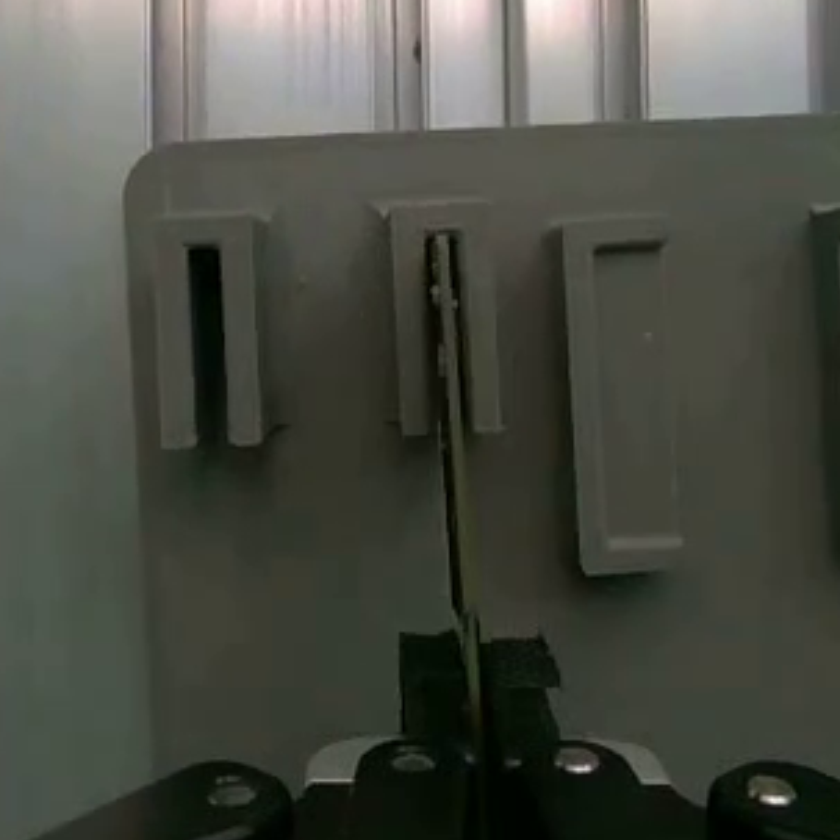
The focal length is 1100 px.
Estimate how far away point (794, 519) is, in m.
0.193
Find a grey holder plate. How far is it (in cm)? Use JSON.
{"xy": [833, 494], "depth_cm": 19.3}
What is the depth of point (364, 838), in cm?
10.1
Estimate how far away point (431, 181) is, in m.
0.191
